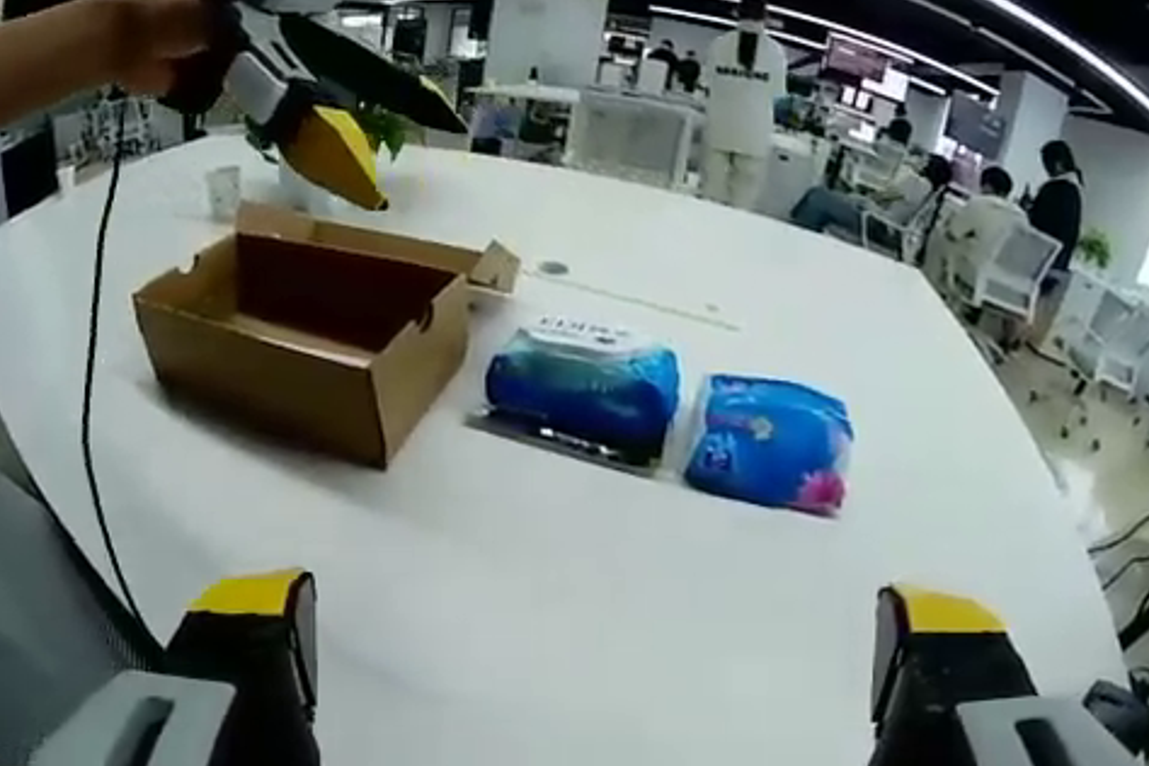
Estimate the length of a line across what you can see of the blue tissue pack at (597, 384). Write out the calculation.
Actual span ≈ 13.9 cm
Opposite edges: (500, 353), (675, 410)
Span in the image = √((675 − 500)² + (410 − 353)²) = 184 px
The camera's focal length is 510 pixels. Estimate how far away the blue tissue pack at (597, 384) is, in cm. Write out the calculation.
Distance = focal length × actual span ÷ span in the image = 510 × 13.9 ÷ 184 = 38.5 cm
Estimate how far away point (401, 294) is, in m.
0.439
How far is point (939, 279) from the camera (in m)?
2.618
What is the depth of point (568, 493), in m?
0.352
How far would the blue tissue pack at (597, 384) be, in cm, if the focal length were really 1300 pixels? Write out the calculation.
Distance = focal length × actual span ÷ span in the image = 1300 × 13.9 ÷ 184 = 98.2 cm
